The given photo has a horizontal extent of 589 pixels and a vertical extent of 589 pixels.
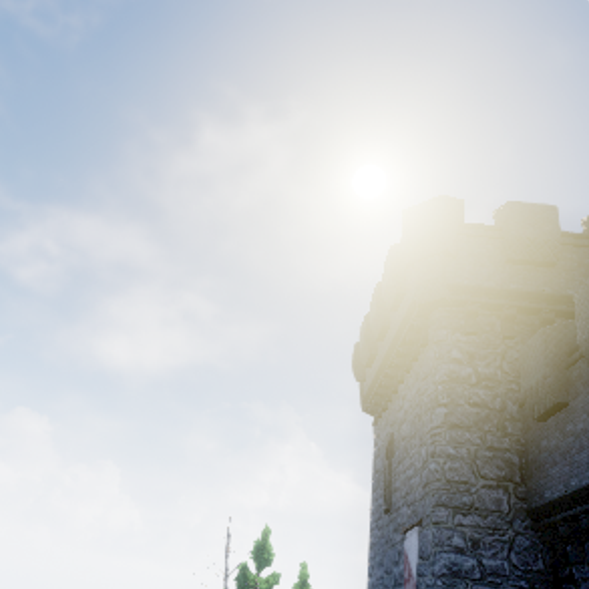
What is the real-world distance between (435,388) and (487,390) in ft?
4.32

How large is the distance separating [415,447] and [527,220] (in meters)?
7.19

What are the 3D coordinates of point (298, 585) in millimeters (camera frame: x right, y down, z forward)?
(49, 22026, 47452)

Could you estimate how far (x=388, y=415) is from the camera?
24.1 meters

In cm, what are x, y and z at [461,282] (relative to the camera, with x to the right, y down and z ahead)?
(448, -24, 1880)

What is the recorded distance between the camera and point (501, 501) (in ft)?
54.1

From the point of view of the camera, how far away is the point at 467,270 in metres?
19.1

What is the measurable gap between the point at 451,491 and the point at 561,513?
254 centimetres

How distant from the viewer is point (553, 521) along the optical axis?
595 inches

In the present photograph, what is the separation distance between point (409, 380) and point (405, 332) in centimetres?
167

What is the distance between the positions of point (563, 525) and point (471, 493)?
229cm

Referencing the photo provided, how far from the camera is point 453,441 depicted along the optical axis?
56.2ft

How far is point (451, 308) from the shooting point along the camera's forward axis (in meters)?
19.0

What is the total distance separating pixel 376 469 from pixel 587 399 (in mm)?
12262

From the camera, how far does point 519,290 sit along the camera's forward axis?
61.6 ft

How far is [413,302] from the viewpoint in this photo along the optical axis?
64.9ft

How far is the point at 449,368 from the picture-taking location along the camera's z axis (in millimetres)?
18108

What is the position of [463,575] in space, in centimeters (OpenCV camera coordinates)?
(389, 675, 1557)
